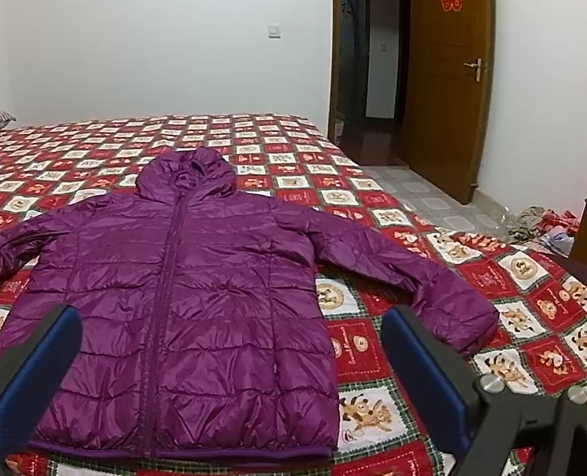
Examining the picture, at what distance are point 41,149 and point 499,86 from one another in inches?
95.67

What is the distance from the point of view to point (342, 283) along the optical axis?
523 mm

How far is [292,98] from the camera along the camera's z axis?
2.381 meters

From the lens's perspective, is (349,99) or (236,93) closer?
(236,93)

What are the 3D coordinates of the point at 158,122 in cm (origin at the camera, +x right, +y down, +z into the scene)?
(-57.7, -50.2, 141.3)

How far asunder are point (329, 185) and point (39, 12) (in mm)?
2244

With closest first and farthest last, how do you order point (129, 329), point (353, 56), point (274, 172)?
point (129, 329) < point (274, 172) < point (353, 56)

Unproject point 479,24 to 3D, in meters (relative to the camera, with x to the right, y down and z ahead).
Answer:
(1.239, -1.261, 1.731)

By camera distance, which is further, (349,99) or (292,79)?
(349,99)

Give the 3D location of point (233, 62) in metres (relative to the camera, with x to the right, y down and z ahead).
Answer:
(-0.367, -1.150, 2.135)

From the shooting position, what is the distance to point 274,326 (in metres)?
0.426

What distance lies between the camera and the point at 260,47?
7.018 feet

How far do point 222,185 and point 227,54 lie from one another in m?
1.771

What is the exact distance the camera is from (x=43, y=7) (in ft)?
5.020

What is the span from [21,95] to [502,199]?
126.94 inches

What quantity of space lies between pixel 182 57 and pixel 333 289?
6.840 feet

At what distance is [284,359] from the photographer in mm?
376

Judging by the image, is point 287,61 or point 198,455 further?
point 287,61

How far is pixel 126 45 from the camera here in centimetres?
185.8

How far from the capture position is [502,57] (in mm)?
1727

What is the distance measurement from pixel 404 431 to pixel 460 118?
2.371 meters

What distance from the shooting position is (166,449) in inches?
10.82

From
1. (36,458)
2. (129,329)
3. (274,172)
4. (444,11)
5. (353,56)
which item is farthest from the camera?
(353,56)
